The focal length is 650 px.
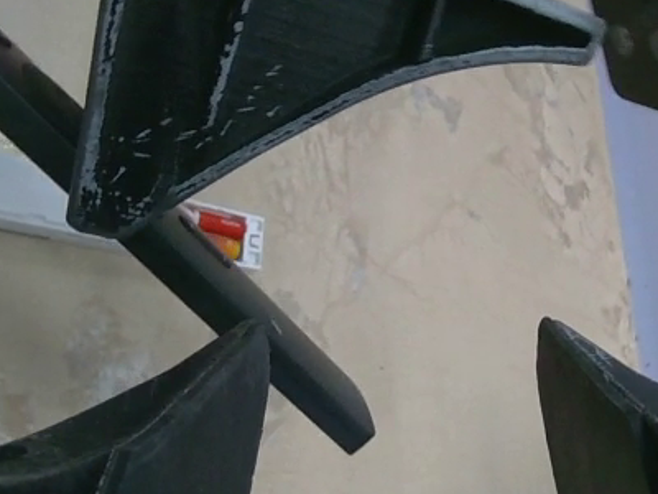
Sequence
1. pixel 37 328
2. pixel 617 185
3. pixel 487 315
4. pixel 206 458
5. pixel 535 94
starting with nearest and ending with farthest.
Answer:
pixel 206 458 → pixel 37 328 → pixel 487 315 → pixel 535 94 → pixel 617 185

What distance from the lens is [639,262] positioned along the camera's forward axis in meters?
0.641

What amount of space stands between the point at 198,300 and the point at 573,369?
0.315 feet

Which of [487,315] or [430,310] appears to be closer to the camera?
[430,310]

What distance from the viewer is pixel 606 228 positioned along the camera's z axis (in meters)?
0.618

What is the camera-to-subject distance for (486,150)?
0.522 meters

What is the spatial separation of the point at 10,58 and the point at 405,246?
32.5 centimetres

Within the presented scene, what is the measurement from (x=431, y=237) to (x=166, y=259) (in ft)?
1.053

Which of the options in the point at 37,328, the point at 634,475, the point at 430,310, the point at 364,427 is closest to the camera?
the point at 634,475

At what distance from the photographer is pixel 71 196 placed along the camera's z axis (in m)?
0.146

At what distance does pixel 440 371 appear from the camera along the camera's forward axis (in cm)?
44.3

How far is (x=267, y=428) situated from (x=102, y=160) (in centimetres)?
24.4

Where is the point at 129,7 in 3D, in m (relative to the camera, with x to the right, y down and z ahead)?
(-0.037, -0.045, 0.126)

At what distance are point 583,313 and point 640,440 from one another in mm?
525

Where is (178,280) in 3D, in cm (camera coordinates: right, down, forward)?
(-3.7, 0.8, 16.6)

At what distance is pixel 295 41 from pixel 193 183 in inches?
1.53

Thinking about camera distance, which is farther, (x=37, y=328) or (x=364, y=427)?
(x=37, y=328)

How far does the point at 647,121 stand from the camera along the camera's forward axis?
649 mm

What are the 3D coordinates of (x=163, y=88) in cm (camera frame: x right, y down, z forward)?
(-3.4, -3.3, 13.9)

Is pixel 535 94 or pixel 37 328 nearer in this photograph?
pixel 37 328

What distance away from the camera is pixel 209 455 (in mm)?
106

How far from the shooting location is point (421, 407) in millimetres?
428

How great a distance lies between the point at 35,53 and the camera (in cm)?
32.4
